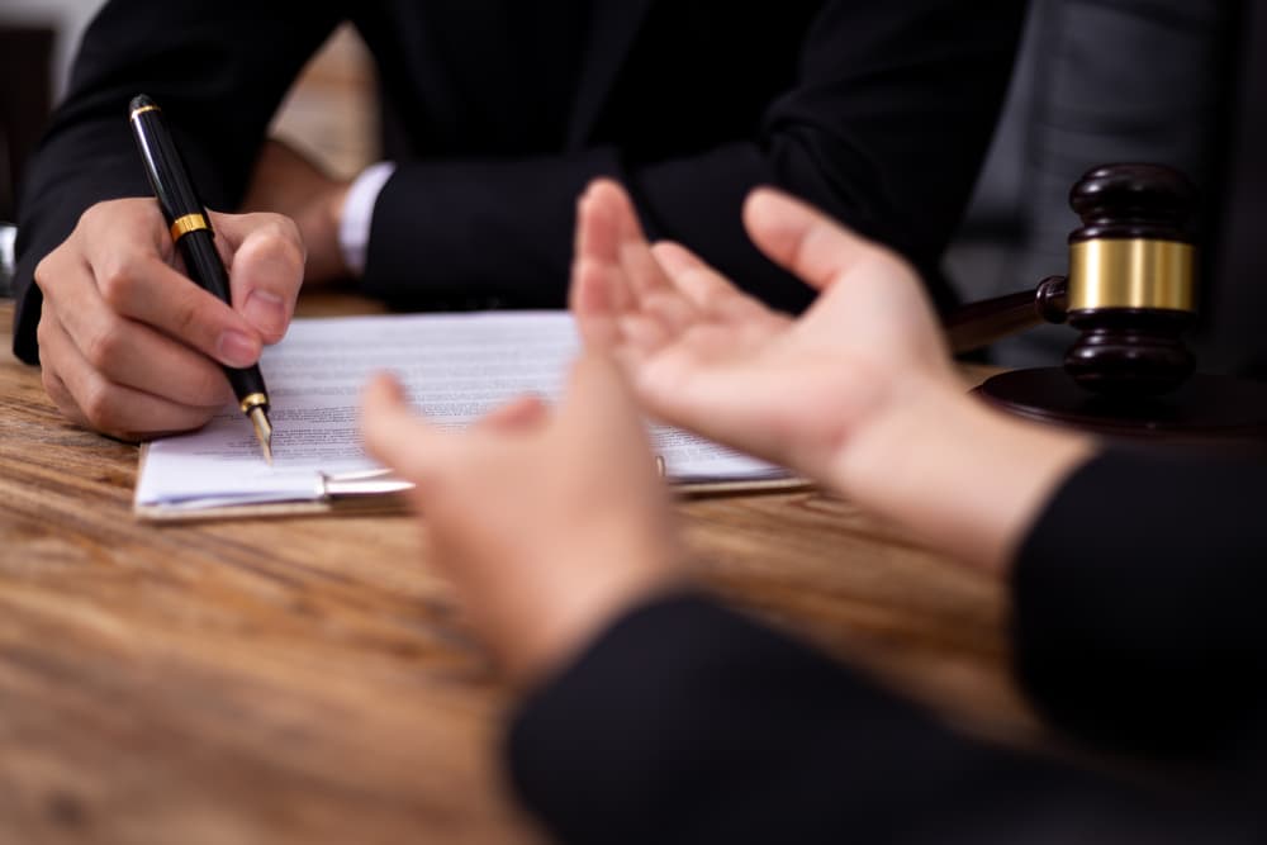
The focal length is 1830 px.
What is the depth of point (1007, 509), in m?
0.440
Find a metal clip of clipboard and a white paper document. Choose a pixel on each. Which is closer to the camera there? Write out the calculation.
Metal clip of clipboard: pixel (359, 484), depth ≈ 54.9 cm
White paper document: pixel (435, 388), depth ≈ 65.3 cm
Comparison: 54.9 < 65.3
Closer to the camera: metal clip of clipboard
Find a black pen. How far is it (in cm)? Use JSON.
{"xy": [194, 243], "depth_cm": 61.3}
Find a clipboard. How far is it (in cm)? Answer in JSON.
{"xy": [397, 494], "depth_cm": 54.6}
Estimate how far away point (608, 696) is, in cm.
37.4
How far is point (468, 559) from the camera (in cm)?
41.8
